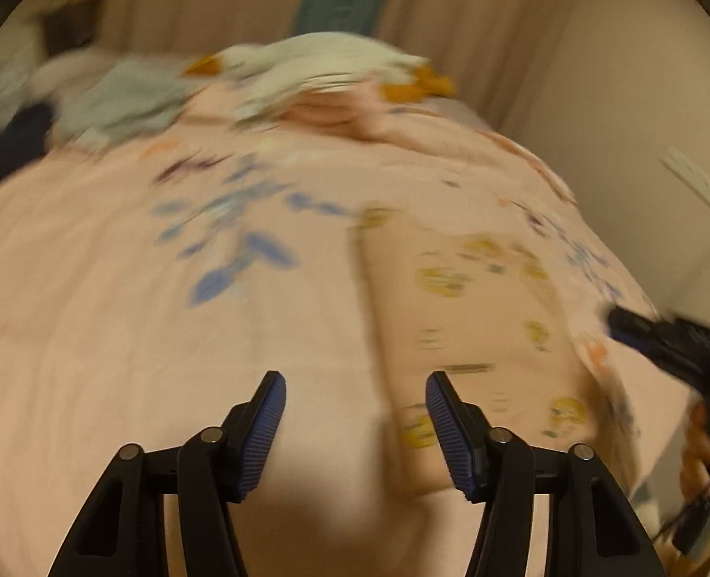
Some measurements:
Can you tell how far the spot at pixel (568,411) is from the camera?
Approx. 6.2 inches
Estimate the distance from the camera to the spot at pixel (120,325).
Approx. 5.9 inches
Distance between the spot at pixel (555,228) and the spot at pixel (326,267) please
Approx. 21.1 inches
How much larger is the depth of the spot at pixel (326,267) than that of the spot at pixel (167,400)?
Approx. 4.5 inches
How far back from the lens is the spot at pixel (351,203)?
Approx. 13.3 inches
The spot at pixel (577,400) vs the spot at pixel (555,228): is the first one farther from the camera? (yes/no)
No
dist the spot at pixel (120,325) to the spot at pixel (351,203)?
Approx. 10.6 inches
